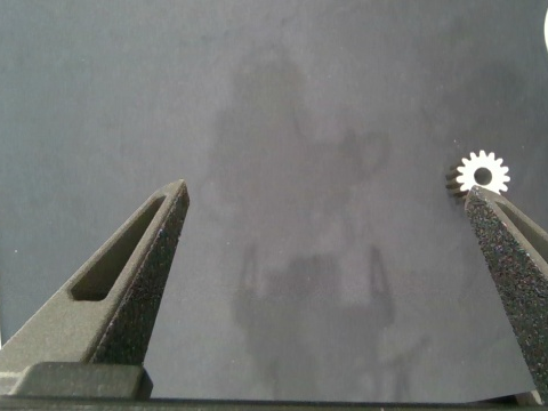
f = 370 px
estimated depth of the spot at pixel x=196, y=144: 334 millimetres
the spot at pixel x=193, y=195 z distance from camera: 329 millimetres
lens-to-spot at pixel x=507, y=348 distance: 295 millimetres
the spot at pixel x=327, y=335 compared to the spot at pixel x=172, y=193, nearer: the spot at pixel x=172, y=193
